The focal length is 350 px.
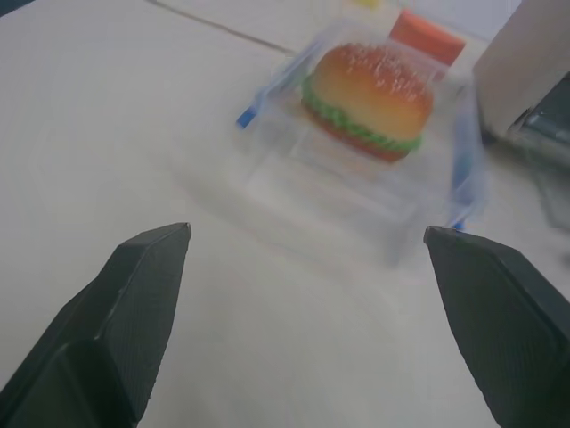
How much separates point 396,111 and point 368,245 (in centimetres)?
9.0

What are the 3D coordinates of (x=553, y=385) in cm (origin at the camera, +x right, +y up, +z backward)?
(4.4, -2.8, -5.6)

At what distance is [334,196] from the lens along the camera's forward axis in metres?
0.222

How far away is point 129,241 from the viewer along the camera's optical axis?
77 millimetres

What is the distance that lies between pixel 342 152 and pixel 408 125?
46 mm

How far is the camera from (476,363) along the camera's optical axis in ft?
0.246

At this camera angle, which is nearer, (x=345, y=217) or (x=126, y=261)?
(x=126, y=261)

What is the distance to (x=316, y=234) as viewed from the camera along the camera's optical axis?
0.203 m

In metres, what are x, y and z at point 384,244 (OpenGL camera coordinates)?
(0.060, -0.018, -0.211)

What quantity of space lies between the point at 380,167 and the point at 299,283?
106mm

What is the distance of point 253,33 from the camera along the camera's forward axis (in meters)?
0.343

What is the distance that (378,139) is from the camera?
231 mm

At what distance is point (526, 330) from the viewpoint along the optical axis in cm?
6.2

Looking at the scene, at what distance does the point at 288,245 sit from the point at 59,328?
0.142 meters

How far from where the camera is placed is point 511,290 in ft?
0.215

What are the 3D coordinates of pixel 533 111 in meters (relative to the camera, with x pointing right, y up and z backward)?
(0.193, 0.081, -0.270)

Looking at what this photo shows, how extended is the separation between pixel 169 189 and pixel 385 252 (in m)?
0.129

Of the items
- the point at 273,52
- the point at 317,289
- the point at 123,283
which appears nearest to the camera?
the point at 123,283

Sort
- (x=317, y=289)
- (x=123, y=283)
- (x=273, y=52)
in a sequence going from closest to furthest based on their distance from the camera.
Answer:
(x=123, y=283) < (x=317, y=289) < (x=273, y=52)

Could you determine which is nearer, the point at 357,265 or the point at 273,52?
the point at 357,265

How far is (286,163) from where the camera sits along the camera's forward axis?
228 millimetres

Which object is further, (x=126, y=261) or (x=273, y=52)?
(x=273, y=52)

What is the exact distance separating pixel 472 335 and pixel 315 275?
11.2cm
